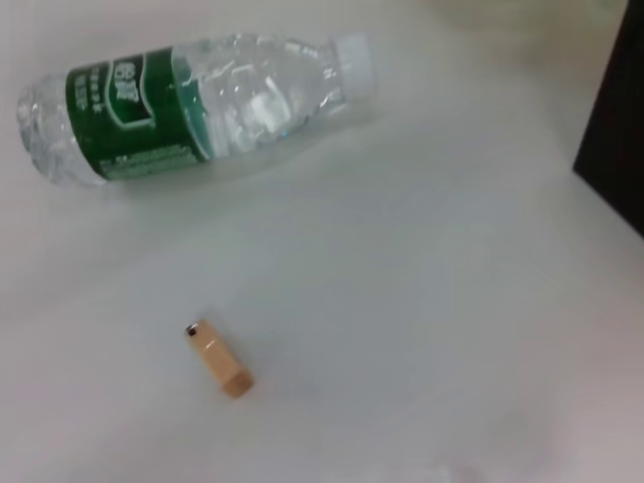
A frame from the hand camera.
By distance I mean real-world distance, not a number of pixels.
point (340, 57) / point (65, 238) distance	17.1 centimeters
point (87, 53) / point (373, 180) distance	21.6 centimeters
point (100, 83) / point (432, 367) distance	20.4 centimeters
nearest to cam (point (87, 53)|point (373, 180))	point (373, 180)
camera-to-point (100, 83) distance	29.4 centimeters
lens-to-point (340, 57) distance	30.2 centimeters
farther item, point (65, 238) vs point (432, 367)	point (65, 238)
